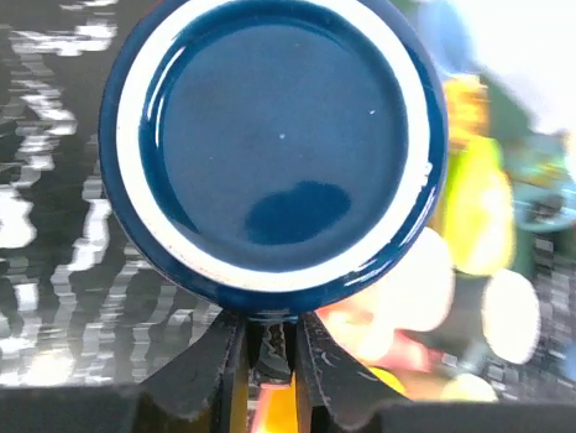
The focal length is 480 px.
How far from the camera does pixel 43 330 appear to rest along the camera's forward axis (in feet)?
0.982

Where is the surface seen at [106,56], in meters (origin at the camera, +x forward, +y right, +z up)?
(0.355, -0.132, 0.116)

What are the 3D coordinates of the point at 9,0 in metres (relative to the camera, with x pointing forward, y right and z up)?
(0.319, -0.182, 0.141)

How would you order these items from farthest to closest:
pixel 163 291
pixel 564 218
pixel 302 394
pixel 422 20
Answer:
pixel 564 218
pixel 422 20
pixel 163 291
pixel 302 394

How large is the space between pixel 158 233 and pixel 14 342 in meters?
0.239

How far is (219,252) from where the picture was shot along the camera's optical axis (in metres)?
0.110

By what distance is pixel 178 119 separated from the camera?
4.46 inches

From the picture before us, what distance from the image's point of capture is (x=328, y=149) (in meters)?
0.112

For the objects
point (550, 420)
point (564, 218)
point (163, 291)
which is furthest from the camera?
point (564, 218)

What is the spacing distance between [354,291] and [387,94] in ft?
0.149

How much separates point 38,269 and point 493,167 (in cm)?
50.4

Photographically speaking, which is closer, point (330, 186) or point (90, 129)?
point (330, 186)

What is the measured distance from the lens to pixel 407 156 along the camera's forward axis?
0.355 feet

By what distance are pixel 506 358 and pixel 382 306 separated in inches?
5.61

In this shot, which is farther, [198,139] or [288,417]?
[288,417]

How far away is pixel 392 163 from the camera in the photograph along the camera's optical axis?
4.32 inches

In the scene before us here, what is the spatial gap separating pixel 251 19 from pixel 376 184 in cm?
4.8

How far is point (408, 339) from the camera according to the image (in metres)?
0.459

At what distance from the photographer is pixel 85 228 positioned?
1.070 feet

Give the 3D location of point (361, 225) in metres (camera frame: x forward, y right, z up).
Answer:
(0.108, 0.016, -0.002)

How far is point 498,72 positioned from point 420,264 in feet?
1.410

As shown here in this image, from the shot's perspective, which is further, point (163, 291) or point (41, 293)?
point (163, 291)

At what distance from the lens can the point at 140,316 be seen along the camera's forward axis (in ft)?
1.115
